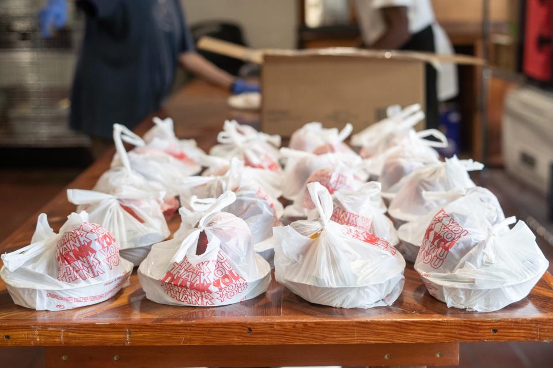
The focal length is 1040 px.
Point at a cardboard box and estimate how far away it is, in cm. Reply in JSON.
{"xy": [335, 83], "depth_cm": 300.7}
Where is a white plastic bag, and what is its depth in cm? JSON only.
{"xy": [206, 263], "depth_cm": 198.5}
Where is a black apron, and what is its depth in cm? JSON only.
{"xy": [431, 71], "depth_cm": 335.1}
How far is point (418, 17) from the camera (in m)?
4.116
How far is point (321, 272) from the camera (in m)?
1.971
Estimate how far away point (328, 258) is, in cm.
198.1
